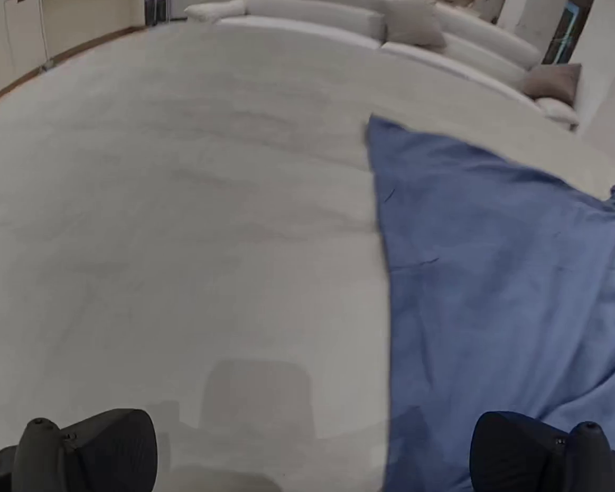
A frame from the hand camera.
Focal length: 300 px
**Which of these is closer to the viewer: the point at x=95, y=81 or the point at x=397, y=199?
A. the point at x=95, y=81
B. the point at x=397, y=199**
B

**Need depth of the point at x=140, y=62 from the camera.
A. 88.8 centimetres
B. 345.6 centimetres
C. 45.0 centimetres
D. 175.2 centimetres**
C

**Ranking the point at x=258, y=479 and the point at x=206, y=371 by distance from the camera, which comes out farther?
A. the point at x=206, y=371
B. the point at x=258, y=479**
A

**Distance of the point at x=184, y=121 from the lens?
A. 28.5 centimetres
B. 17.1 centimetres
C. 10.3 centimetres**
A

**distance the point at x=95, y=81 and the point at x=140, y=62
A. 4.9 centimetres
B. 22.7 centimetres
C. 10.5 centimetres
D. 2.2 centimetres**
C

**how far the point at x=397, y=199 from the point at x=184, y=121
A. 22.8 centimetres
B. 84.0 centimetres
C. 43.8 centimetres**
A

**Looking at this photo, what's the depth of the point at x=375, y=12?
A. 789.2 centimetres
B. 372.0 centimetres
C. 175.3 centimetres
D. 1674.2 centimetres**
C

